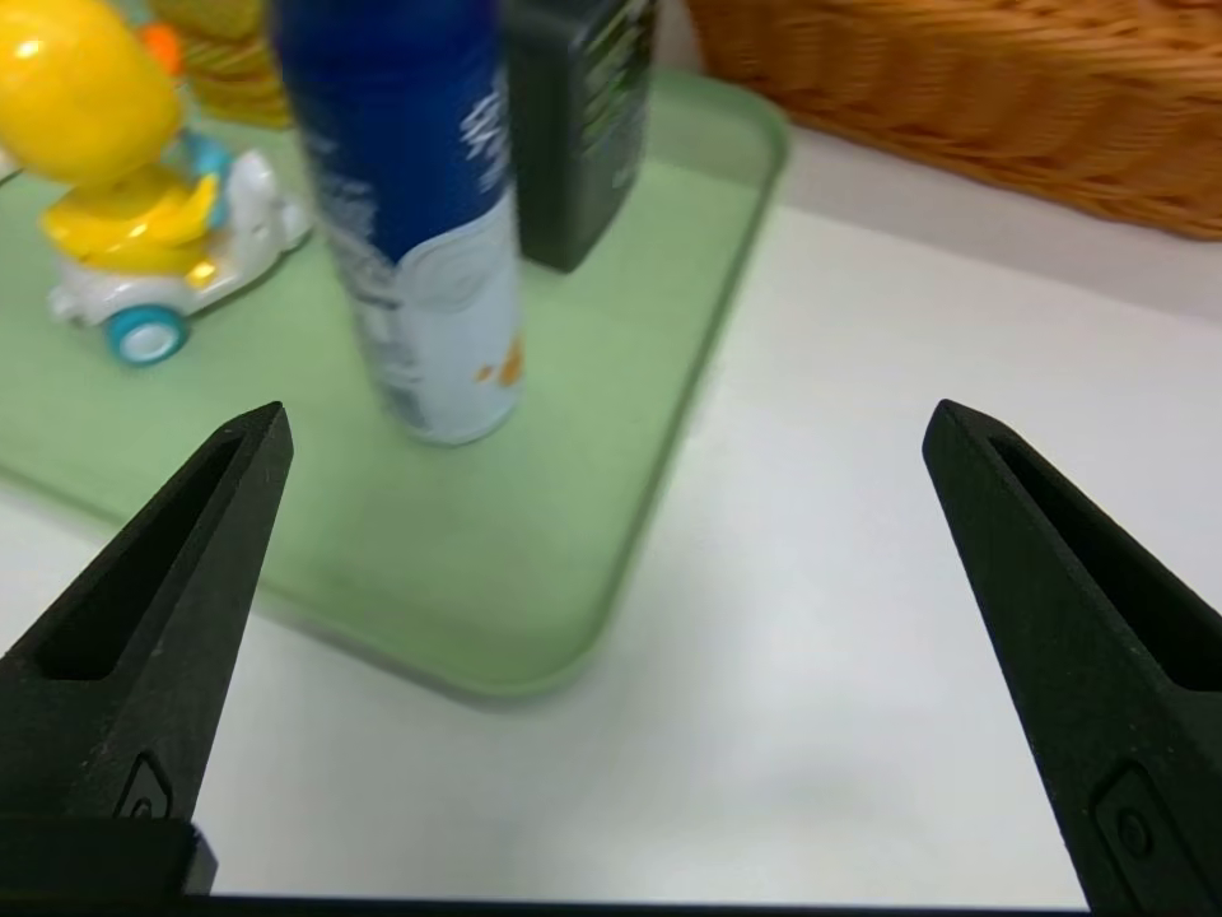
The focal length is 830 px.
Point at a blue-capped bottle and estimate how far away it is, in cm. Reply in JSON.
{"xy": [393, 71], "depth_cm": 15.0}
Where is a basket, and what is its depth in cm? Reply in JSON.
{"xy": [1146, 110], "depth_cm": 26.8}
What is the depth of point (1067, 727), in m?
0.083
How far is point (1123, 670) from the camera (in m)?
0.074
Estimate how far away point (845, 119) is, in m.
0.337
